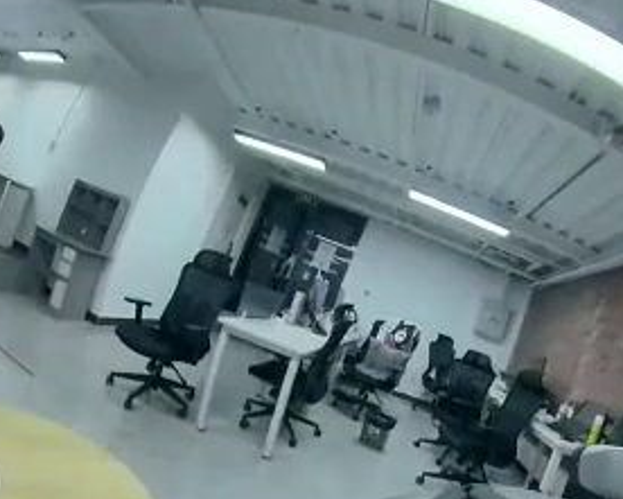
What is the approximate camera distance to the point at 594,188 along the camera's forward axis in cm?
237.6

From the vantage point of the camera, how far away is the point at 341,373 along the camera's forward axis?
415.4 cm

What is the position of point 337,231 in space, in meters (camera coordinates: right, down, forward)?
(0.370, -0.267, 5.210)

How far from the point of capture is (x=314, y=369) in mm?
2469

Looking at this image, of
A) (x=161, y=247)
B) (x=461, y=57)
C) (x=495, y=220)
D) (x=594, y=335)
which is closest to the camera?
(x=461, y=57)

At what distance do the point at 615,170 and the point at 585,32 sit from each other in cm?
165.6

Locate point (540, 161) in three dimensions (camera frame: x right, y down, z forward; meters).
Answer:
(1.905, -0.889, 2.568)

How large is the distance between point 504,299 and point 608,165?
267.2 centimetres

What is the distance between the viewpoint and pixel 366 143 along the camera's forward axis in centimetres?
403.0

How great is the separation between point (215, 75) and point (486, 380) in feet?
14.465

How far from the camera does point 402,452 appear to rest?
8.805 ft

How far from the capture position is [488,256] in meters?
4.279

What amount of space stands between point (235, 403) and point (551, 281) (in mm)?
3987

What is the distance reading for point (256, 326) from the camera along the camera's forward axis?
2461mm

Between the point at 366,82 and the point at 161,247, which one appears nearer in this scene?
the point at 366,82

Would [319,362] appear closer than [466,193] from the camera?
Yes

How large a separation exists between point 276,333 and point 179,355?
2.213 ft

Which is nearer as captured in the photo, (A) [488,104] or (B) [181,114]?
(A) [488,104]

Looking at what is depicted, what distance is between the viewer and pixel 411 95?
280.9cm

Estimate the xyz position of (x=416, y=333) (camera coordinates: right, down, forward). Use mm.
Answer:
(1153, 941, 3710)

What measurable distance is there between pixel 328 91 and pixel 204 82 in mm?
1578

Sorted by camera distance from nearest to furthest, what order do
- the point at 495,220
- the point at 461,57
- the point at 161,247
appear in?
the point at 461,57
the point at 495,220
the point at 161,247

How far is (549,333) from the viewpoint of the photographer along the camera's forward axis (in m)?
3.444
